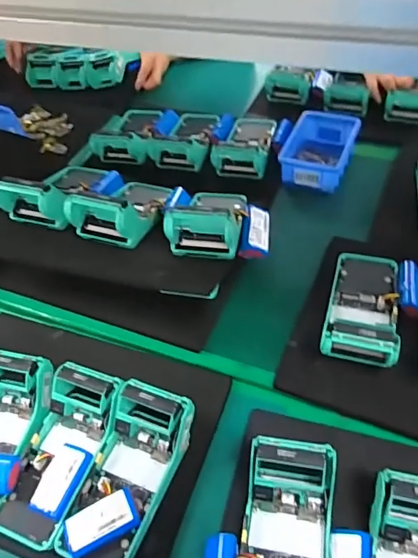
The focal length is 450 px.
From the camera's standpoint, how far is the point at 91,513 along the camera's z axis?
1.335 feet

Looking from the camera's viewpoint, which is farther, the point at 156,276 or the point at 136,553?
the point at 156,276

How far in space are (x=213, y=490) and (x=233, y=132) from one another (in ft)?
1.980

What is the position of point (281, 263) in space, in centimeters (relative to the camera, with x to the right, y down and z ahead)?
(10.1, -2.1, 63.2)

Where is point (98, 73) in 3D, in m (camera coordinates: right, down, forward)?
(-0.238, -0.440, 0.991)

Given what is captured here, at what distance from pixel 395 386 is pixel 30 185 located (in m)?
0.484

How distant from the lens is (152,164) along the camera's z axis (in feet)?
2.619

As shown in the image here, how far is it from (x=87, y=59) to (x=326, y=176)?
623 millimetres

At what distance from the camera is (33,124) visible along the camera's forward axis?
0.925 meters

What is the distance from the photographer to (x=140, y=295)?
0.641m

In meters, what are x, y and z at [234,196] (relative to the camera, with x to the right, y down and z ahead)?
(0.036, -0.115, 0.640)

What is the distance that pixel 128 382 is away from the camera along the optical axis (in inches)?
18.35

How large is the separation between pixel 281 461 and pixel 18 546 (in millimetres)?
265

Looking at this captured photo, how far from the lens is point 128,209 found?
0.534 metres

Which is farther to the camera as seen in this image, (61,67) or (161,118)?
(61,67)

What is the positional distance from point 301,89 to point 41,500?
0.822 meters

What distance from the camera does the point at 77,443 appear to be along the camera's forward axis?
48.2cm

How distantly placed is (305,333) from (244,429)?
5.32 inches

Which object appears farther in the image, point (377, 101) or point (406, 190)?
point (377, 101)

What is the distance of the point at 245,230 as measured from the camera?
57.3 centimetres

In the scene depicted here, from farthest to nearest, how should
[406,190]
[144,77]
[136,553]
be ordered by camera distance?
[144,77] > [406,190] > [136,553]

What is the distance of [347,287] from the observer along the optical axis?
22.34 inches

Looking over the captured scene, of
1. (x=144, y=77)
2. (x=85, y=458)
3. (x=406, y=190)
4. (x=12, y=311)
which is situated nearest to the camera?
(x=85, y=458)
